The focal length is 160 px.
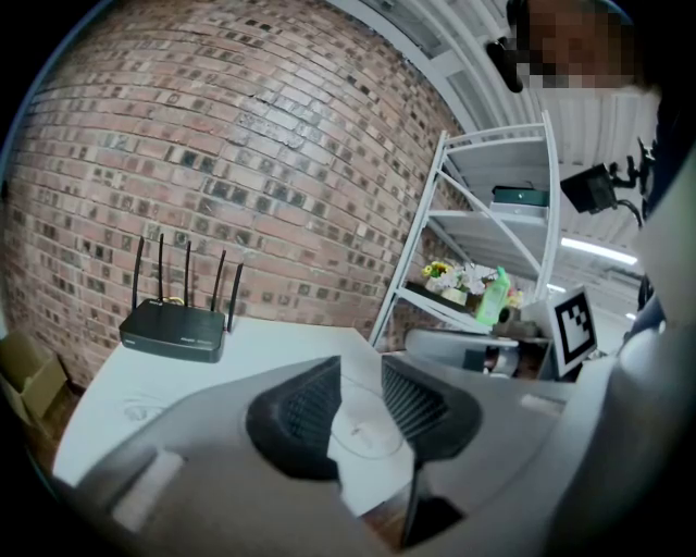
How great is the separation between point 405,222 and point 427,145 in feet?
1.606

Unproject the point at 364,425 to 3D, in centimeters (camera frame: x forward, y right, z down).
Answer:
(28.1, 2.6, 32.4)

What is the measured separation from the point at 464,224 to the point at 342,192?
592mm

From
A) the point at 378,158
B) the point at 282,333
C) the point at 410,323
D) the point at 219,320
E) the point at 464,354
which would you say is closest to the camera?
the point at 464,354

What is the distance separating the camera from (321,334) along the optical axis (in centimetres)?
61.7

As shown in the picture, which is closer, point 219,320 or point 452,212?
point 219,320

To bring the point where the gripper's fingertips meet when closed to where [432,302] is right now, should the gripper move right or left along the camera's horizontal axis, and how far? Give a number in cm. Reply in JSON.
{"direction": "right", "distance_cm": 32.1}

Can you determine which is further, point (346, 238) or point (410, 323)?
point (410, 323)

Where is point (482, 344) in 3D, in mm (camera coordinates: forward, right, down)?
(102, 100, 53)

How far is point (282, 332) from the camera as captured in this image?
531 millimetres

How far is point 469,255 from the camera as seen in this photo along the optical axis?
3.671 ft

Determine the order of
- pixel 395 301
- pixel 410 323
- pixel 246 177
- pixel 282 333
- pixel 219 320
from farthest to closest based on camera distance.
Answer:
pixel 410 323, pixel 395 301, pixel 282 333, pixel 246 177, pixel 219 320

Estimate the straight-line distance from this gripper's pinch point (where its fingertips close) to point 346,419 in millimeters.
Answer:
312

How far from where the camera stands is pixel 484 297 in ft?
1.756

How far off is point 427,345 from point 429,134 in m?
1.098

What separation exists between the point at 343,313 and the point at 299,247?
357 mm

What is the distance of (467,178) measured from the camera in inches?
33.44

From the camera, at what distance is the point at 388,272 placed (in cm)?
81.1

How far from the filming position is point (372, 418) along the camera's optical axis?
306 millimetres

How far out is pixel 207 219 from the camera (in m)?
0.384

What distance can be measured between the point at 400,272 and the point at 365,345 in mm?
374

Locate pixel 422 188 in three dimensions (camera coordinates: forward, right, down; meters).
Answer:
(0.778, 0.373, -0.473)

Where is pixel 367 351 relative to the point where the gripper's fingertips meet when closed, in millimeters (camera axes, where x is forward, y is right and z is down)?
(498, 47, 243)

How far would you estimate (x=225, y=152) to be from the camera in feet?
1.148

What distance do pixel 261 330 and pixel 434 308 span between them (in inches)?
25.35

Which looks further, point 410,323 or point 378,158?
point 410,323

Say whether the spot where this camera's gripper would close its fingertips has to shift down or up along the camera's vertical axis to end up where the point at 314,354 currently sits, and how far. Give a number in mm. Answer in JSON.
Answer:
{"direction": "down", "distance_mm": 194}
